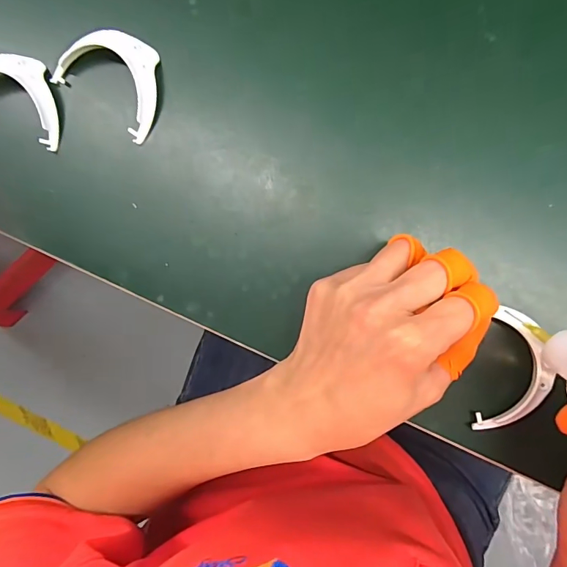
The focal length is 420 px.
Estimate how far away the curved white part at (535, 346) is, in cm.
22.4
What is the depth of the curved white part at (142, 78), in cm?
25.1
